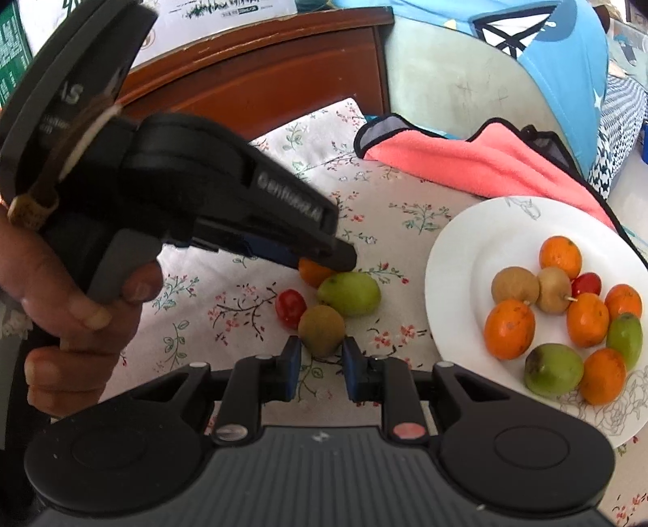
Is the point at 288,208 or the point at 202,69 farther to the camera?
the point at 202,69

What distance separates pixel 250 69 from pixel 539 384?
38.0cm

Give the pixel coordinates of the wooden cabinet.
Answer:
(263,73)

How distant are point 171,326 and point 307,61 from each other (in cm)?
33.3

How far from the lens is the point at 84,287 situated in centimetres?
8.2

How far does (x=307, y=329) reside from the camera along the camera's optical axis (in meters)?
0.16

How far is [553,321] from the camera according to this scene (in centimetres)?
14.5

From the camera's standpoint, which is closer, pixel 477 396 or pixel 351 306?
pixel 477 396

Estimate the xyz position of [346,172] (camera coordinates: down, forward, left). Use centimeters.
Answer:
(-10.9, 31.2, -3.0)

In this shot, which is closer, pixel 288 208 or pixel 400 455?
pixel 400 455

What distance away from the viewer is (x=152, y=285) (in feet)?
0.35

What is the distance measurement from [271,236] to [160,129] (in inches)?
2.46

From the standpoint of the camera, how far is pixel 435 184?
0.27m

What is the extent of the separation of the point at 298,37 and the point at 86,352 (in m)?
0.37

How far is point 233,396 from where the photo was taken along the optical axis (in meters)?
0.07

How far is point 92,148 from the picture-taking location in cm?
6.6

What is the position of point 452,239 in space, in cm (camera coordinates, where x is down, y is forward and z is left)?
(-2.4, 19.5, -9.3)

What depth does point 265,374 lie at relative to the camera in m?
0.09
